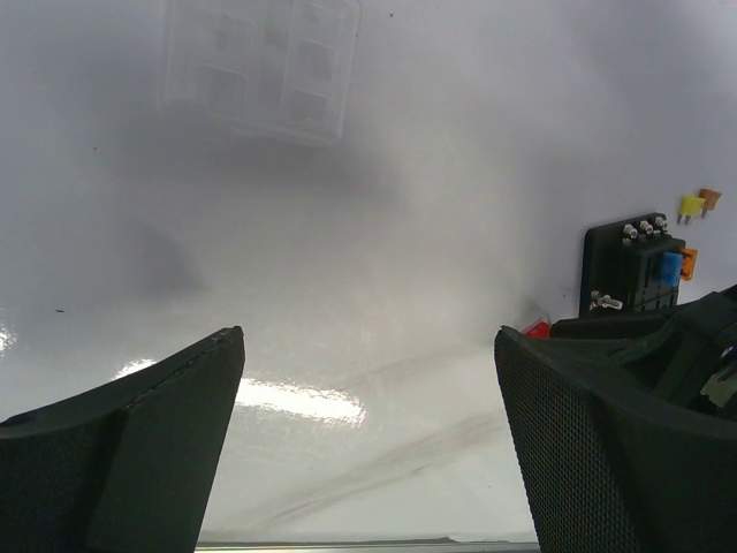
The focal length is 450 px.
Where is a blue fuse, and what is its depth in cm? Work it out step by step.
Pixel: (671, 264)
Edge pixels: (668, 283), (673, 253)
Size in pixels = sqrt((673 - 668)^2 + (283 - 253)^2) = 30 px
Physical size ≈ 1.8 cm
Distance from the camera = focal length * physical size / size in pixels = 450 * 1.8 / 30 = 27.0 cm
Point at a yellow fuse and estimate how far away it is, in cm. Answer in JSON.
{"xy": [692, 204], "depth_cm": 29.9}
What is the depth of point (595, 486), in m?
0.083
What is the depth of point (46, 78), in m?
0.133
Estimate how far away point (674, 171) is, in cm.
28.5
